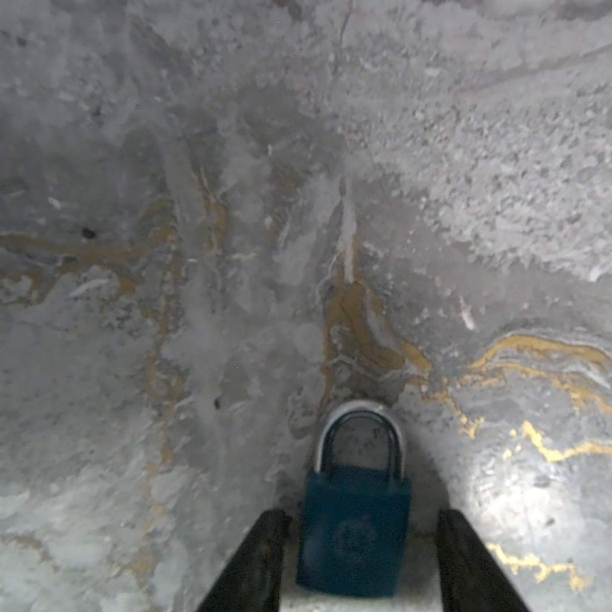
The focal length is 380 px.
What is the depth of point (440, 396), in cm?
9.4
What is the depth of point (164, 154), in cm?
9.0
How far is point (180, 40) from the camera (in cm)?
8.8
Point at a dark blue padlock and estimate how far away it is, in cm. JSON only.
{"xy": [358, 498], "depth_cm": 8.6}
